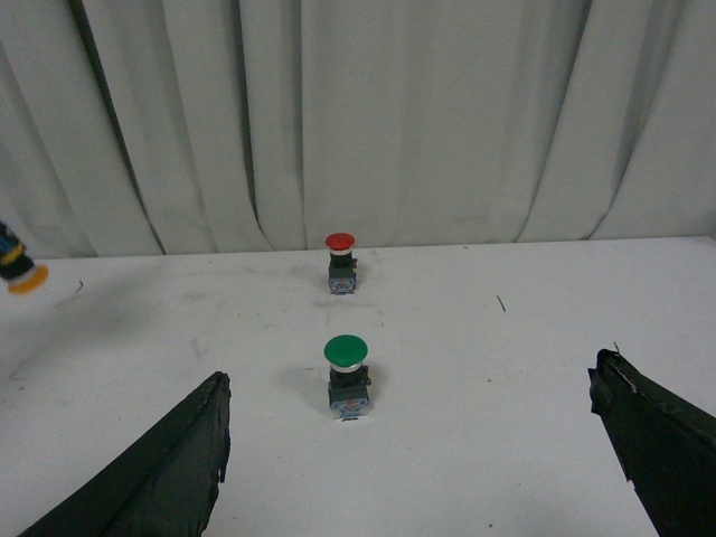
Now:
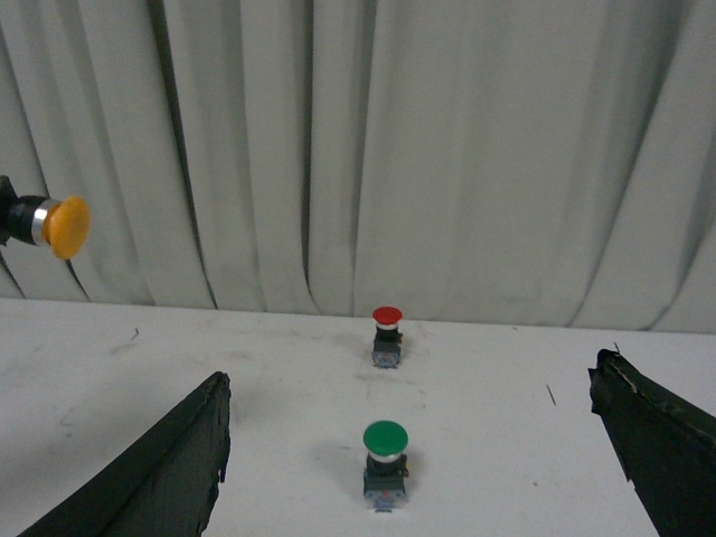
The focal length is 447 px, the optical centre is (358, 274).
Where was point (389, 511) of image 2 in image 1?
[355, 419]
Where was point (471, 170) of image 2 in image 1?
[413, 87]
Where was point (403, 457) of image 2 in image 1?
[364, 367]
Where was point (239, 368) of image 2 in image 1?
[196, 307]
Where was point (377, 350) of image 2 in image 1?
[333, 277]
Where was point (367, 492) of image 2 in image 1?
[333, 404]
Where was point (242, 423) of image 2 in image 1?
[203, 358]
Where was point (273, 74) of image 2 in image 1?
out of view
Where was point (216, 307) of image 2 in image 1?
[164, 252]
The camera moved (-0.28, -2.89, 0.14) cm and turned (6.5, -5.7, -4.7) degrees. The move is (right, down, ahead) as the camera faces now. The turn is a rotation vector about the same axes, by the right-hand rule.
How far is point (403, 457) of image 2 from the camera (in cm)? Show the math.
Same point in image 1: (364, 367)
Lens distortion: small
Corrected for the turn = (364, 367) rotated by (-6.5, 5.7, 4.7) degrees = (399, 424)
Disparity in y = 424 - 457 = -33 px
Pixels from centre = 424 - 274 = 150 px
Depth = (focal length × move down - pixels from centre × move ahead) / disparity = (447 × (-2.89) - 150 × 0.14) / (-33) = (-1291.83 - 21) / (-33) = -1312.83 / (-33) = 39.8 cm
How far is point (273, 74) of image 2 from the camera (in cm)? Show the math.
Same point in image 1: out of view, so can't triangulate
Depth ≈ 52.6 cm
